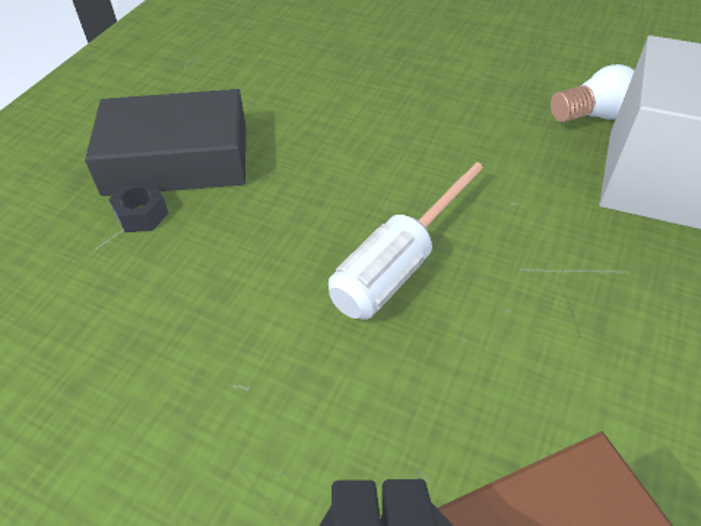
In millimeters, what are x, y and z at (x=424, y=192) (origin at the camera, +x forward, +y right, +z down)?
(269, 31, -30)

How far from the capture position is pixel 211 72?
32.7 cm

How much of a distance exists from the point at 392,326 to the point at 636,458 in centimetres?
8.7

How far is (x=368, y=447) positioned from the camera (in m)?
0.20

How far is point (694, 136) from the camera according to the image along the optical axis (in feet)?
0.74

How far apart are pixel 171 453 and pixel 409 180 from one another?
14.8cm

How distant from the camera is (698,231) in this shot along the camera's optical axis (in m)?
0.25

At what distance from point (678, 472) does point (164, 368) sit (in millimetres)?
167

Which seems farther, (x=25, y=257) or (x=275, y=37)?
(x=275, y=37)

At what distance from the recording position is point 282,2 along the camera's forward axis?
0.37 m

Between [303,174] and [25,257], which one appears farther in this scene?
[303,174]

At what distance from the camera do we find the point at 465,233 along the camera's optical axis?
9.97 inches

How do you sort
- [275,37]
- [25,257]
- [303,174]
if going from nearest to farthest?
[25,257]
[303,174]
[275,37]

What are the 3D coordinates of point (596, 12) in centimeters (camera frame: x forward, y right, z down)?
(36.0, 14.0, -14.3)

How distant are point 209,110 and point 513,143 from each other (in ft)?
0.45

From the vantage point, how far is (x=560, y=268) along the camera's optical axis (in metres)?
0.24

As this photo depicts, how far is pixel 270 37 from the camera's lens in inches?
13.70
